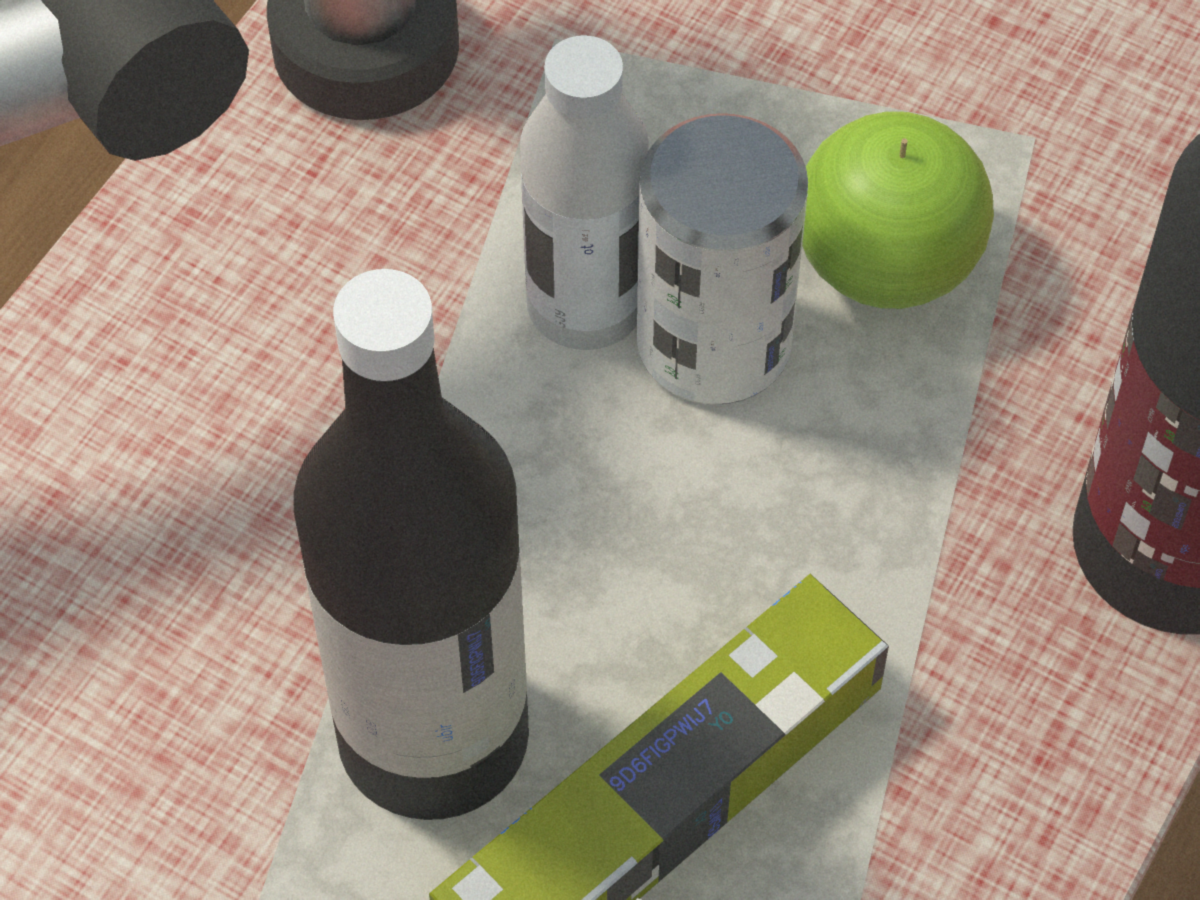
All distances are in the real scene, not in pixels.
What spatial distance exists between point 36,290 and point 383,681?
321 millimetres

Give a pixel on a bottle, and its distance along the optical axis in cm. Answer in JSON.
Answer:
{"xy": [413, 569], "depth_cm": 94.9}

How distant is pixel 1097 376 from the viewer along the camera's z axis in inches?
48.00

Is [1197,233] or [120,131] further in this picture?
[120,131]

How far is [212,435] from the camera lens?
1.205 meters

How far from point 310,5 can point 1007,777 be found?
1.487ft

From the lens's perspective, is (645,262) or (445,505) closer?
(445,505)

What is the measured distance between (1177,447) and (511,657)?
255 mm

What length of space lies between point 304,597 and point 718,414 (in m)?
0.191

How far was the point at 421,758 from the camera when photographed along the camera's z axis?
1.066 metres

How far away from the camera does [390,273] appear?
0.882 m

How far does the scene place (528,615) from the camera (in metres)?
1.160

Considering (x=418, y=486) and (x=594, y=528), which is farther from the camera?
(x=594, y=528)

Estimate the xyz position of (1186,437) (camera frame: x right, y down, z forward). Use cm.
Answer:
(21.2, -0.5, 103.9)

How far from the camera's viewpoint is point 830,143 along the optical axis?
1.202m

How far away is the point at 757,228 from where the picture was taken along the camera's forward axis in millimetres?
1109

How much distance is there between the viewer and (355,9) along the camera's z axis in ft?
4.087

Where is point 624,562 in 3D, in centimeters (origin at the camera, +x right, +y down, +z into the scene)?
(1.0, 4.6, 117.3)
